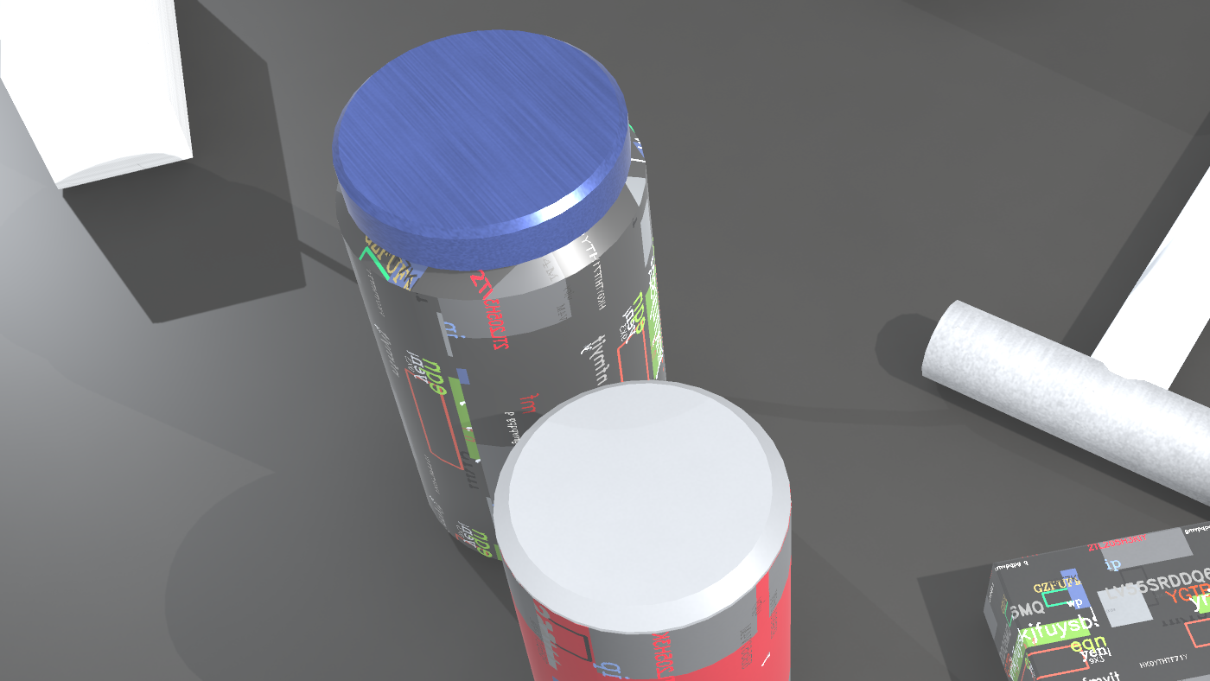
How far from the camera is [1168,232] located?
1.693 ft

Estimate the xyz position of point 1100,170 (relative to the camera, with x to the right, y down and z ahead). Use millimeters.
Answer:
(176, -60, 557)

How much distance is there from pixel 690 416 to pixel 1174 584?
0.157 metres

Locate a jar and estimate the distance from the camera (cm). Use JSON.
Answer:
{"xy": [495, 248], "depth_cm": 36.5}

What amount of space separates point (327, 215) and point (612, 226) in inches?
8.74

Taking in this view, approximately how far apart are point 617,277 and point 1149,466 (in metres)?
0.180

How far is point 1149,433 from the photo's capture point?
45.9cm

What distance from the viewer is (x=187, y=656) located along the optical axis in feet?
1.534

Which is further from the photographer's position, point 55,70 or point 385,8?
point 385,8

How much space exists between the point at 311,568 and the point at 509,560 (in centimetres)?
16.0

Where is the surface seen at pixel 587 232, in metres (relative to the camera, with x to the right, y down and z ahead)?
(-0.004, -0.026, 0.378)

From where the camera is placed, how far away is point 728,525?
13.27 inches

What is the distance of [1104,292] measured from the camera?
20.59 inches

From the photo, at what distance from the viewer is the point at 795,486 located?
48.6 cm

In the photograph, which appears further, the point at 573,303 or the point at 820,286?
the point at 820,286

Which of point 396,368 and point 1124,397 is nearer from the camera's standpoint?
point 396,368

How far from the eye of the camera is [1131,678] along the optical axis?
406mm

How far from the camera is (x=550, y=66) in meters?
0.394
